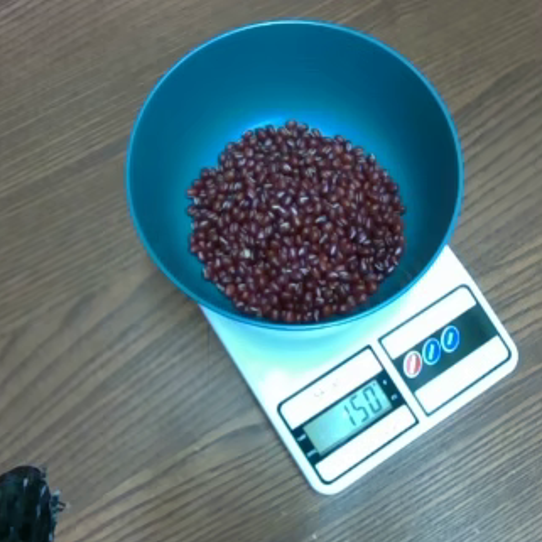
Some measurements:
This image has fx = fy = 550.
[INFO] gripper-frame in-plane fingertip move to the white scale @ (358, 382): Right by 2.3 centimeters, then down by 11.4 centimeters
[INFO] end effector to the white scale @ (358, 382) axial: 20.4 centimeters
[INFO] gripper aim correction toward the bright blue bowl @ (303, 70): Left by 1.0 centimeters, then up by 5.5 centimeters
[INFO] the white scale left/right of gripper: Right
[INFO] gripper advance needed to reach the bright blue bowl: 27.3 centimeters
